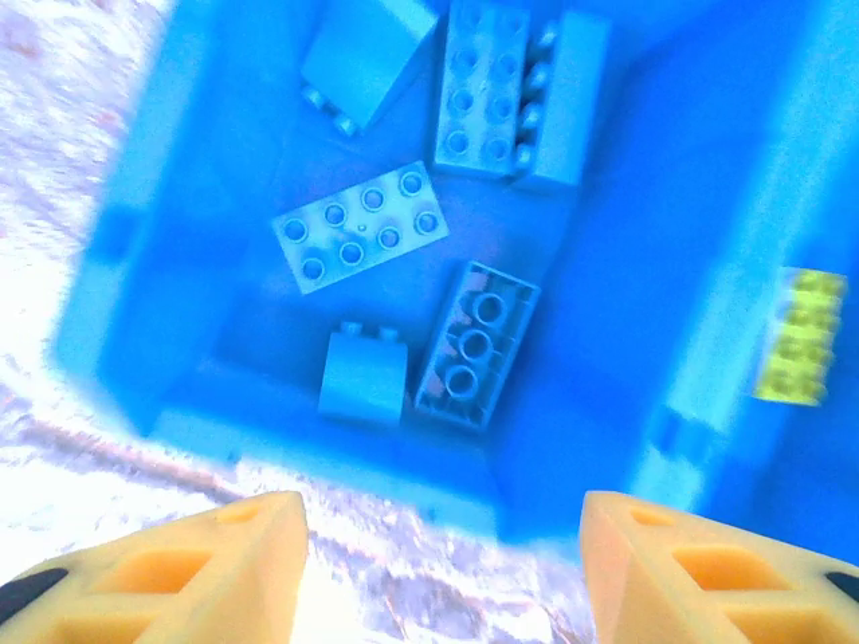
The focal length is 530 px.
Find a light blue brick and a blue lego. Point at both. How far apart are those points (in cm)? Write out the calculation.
Light blue brick: pixel (487, 315), depth ≈ 22.2 cm
Blue lego: pixel (487, 32), depth ≈ 20.5 cm
Difference in the image plane ≈ 11.1 cm
Depth difference = 22.2 - 20.5 = 1.7 cm
Straight-line distance = √(difference in the image plane² + depth difference²) = √(11.1² + 1.7²) = 11.2 cm
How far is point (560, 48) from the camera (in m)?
0.20
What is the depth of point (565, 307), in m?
0.21
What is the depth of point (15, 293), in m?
0.21
